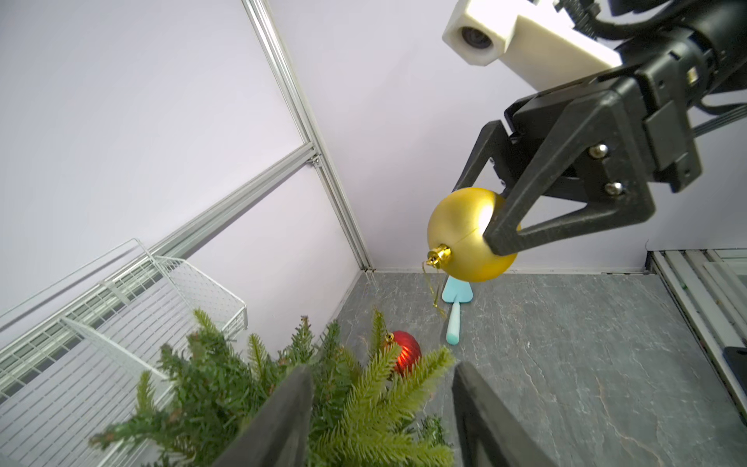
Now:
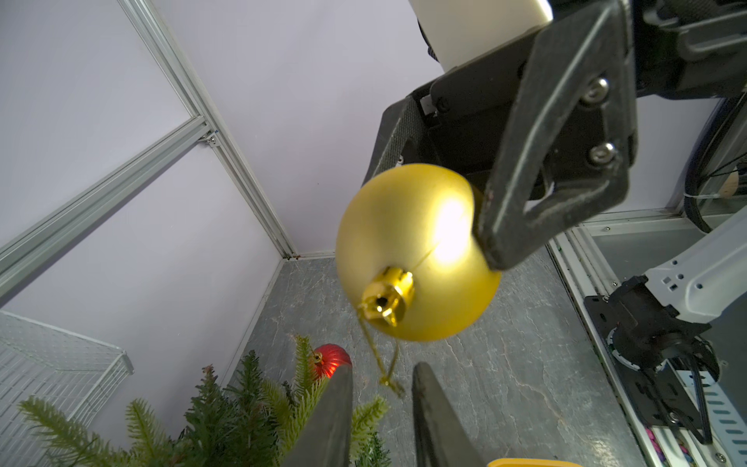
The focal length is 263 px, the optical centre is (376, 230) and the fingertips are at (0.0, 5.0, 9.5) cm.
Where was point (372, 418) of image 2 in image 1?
[436, 368]
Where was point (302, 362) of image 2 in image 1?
[376, 335]
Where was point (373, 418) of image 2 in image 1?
[436, 368]
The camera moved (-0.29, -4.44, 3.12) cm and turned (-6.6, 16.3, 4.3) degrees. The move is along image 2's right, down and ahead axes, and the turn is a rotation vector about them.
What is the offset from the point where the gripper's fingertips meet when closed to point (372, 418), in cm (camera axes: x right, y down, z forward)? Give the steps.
In image 1: (436, 368)
Lens distortion: small
Without the rotation = (436, 368) rotated by (6.6, -16.3, -4.3) degrees = (367, 326)
Shift in y = 326 - 418 = -92 px
Pixels from centre = 326 - 230 = 96 px
Depth = (focal length × move down - pixels from centre × move ahead) / shift = (263 × (-4.44) - 96 × 3.12) / (-92) = (-1167.72 - 299.52) / (-92) = -1467.24 / (-92) = 15.9 cm
Right of the camera ≈ -0.3 cm
Down from the camera ≈ 10.6 cm
Offset = (right, down, depth) - fingertips = (-0.3, 10.6, 15.9) - (0.0, 5.0, 9.5) = (-0.3, 5.6, 6.4) cm
Between the fingers? no
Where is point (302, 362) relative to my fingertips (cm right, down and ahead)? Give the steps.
In image 1: (376, 335)
Lens distortion: small
Without the rotation = (376, 335) rotated by (6.6, -16.3, -4.3) degrees = (308, 307)
Shift in y = 307 - 362 = -55 px
Pixels from centre = 307 - 230 = 77 px
Depth = (focal length × move down - pixels from centre × move ahead) / shift = (263 × (-4.44) - 77 × 3.12) / (-55) = (-1167.72 - 240.24) / (-55) = -1407.96 / (-55) = 25.6 cm
Right of the camera ≈ -7.3 cm
Down from the camera ≈ 12.0 cm
Offset = (right, down, depth) - fingertips = (-7.3, 12.0, 25.6) - (0.0, 5.0, 9.5) = (-7.3, 7.0, 16.1) cm
Between the fingers? no
